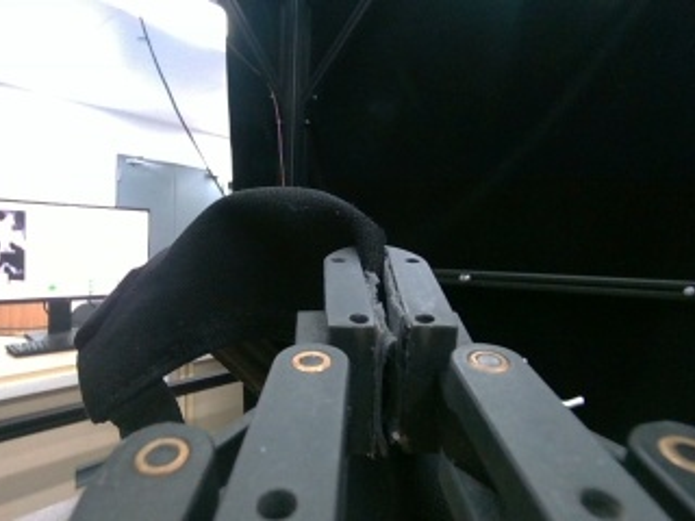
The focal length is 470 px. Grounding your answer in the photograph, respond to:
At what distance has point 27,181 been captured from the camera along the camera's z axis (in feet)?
12.441

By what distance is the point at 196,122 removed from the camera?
175.82 inches

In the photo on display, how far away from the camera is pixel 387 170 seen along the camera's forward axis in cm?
145.2

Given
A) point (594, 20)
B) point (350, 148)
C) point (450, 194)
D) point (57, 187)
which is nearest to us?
point (594, 20)

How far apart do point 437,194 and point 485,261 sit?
0.233 meters

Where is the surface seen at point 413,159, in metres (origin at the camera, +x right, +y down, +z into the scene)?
(0.191, -0.296, 1.395)

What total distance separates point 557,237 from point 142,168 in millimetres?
4309

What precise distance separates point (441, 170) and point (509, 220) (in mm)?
236

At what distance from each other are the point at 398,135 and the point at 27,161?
3.735 m

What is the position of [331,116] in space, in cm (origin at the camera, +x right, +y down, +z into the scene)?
(-5.7, -48.0, 156.4)

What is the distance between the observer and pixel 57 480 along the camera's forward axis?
1332 millimetres

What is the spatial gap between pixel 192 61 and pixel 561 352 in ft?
13.171

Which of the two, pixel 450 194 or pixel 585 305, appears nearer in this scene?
pixel 585 305

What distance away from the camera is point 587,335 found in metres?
1.155

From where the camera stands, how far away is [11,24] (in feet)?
10.804

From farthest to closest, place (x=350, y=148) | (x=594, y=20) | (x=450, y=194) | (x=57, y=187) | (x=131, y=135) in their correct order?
(x=131, y=135)
(x=57, y=187)
(x=350, y=148)
(x=450, y=194)
(x=594, y=20)

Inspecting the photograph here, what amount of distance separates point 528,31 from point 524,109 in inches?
7.38

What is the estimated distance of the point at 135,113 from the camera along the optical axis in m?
4.598

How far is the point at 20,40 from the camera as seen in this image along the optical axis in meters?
3.464

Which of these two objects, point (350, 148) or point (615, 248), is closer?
point (615, 248)

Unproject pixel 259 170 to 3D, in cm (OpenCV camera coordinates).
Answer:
(-31.2, -31.8, 164.7)

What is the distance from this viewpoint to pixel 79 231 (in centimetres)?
170.8

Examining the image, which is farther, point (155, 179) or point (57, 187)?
point (155, 179)
